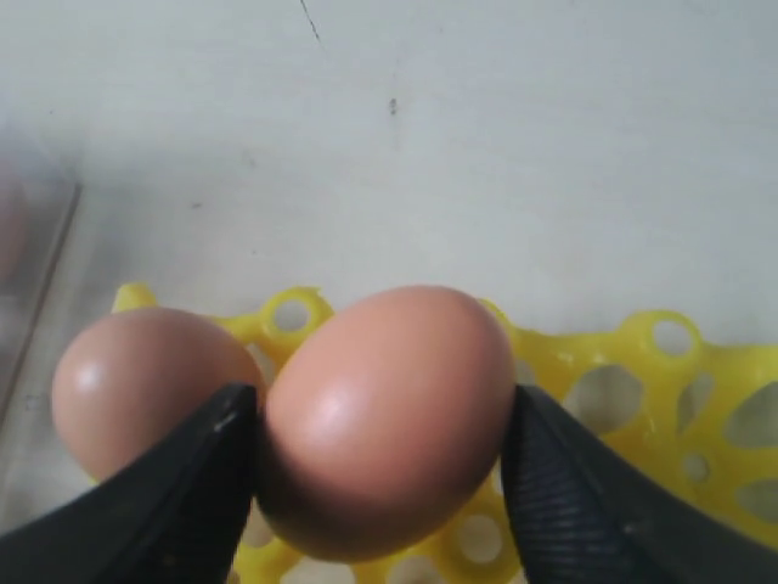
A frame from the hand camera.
How far should I advance the hand so its fingertips are level with the yellow tray at column 584, row 365? -> 5 centimeters
In the photo, does the yellow tray at column 584, row 365 appear to the left of the hand? Write 1 for yes and 0 for no. -> 0
Estimate the straight-line distance from the gripper tips to the brown egg at column 389, row 426. -> 3 centimeters
